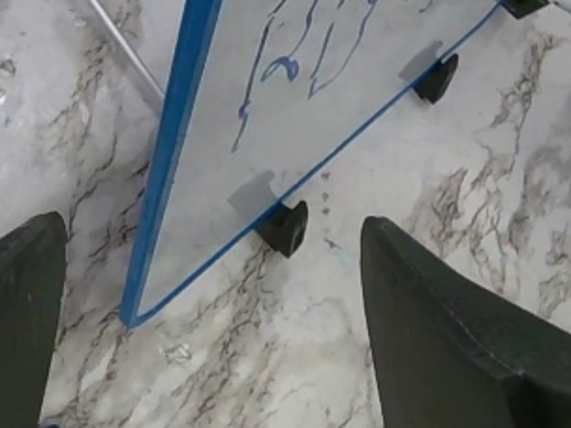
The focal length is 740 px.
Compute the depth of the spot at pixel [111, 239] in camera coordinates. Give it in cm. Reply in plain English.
I'd say 31.9 centimeters.
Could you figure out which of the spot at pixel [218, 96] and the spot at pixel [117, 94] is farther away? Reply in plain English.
The spot at pixel [117, 94], I'd say.
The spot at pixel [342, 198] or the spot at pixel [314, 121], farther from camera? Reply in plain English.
The spot at pixel [342, 198] is deeper.
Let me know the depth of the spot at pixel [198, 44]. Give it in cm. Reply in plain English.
The camera is 14.5 centimeters from the spot at pixel [198, 44].
